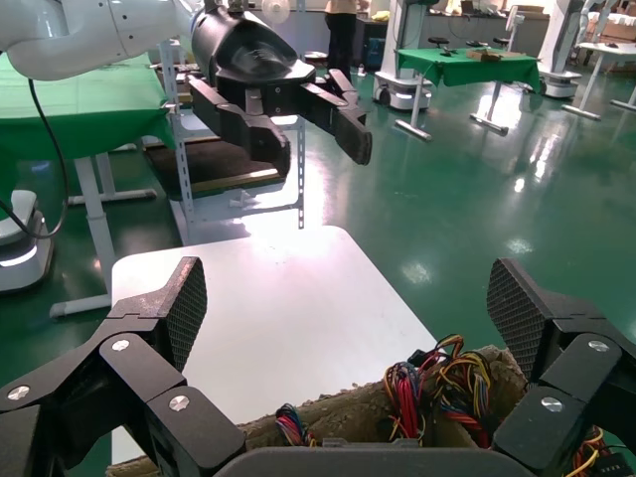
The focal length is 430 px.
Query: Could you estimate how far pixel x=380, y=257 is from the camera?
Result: Approximately 225.6 centimetres.
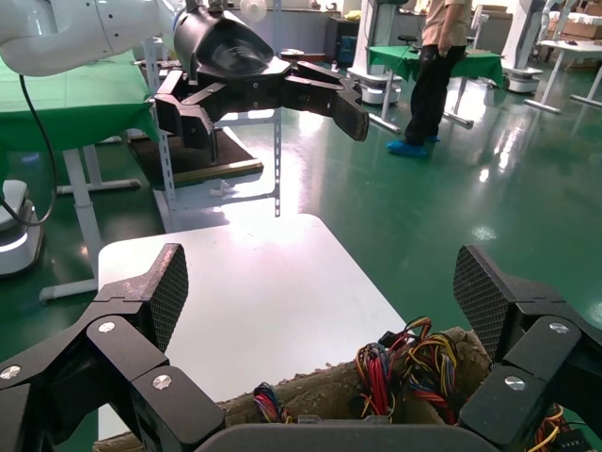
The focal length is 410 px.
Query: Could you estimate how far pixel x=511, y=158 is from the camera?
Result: Approximately 333.5 centimetres.
